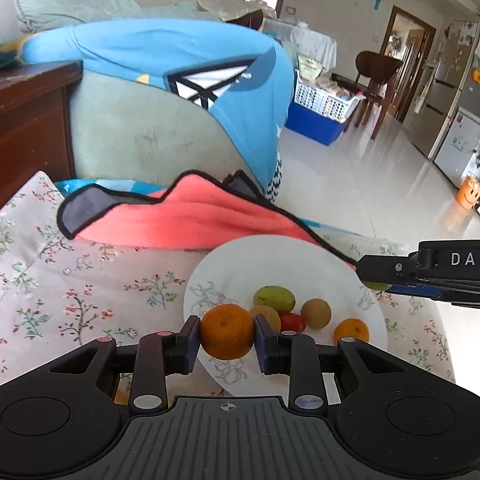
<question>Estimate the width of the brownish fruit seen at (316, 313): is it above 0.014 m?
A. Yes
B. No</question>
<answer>A</answer>
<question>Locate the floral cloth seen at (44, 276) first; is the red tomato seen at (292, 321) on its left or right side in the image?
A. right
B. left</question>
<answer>A</answer>
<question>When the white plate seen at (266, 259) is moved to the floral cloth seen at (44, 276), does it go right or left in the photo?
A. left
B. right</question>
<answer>A</answer>
